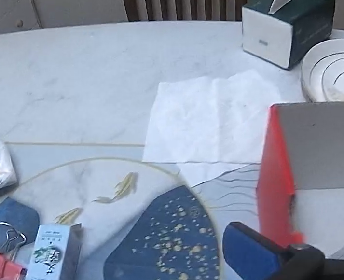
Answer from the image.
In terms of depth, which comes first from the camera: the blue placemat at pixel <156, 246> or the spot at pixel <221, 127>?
Comparing how far the blue placemat at pixel <156, 246> and the spot at pixel <221, 127> are from the camera, the nearer is the blue placemat at pixel <156, 246>.
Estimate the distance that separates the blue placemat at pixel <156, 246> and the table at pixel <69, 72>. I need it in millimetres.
The vector from the blue placemat at pixel <156, 246> to the table at pixel <69, 72> has a length of 326mm.
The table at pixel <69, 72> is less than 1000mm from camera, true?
Yes
